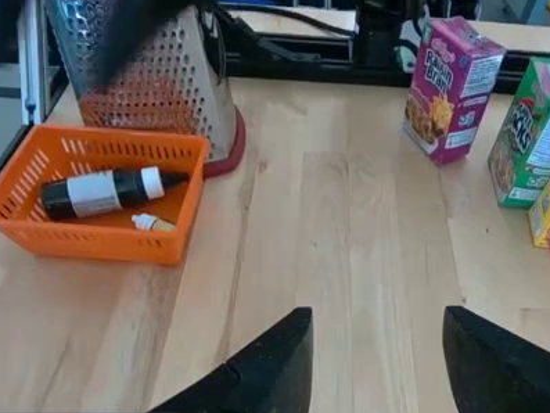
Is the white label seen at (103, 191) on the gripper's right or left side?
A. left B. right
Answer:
A. left
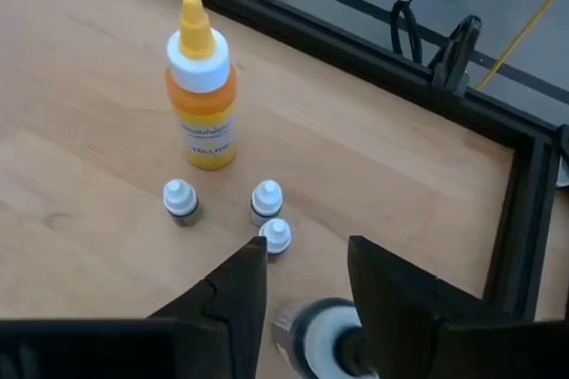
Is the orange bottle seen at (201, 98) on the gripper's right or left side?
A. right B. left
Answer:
B. left
